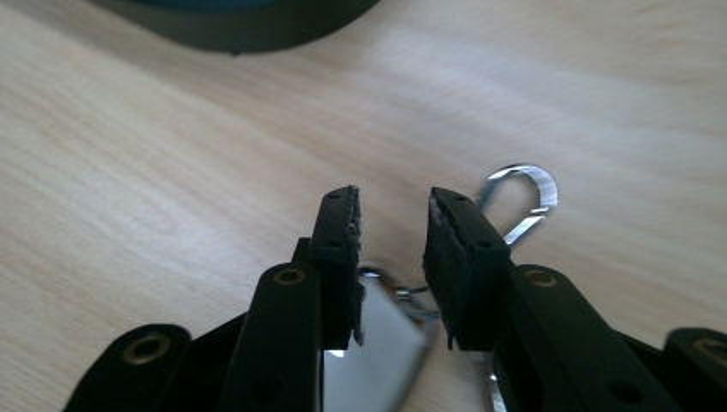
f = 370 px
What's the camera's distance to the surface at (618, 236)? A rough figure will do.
13 centimetres or so.
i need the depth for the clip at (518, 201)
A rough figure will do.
Around 13 centimetres.
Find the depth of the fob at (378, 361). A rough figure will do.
13 centimetres or so.
